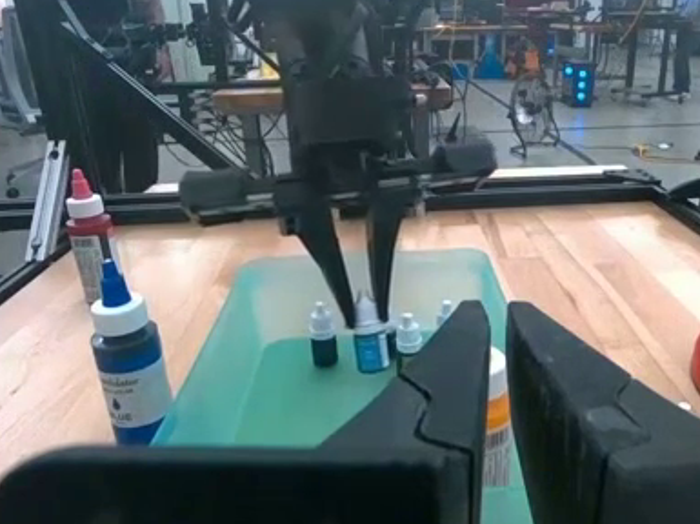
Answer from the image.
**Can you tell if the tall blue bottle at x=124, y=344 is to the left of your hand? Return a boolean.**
True

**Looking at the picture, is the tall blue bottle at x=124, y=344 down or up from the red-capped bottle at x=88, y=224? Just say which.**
Down.

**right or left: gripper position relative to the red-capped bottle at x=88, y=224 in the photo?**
Right.

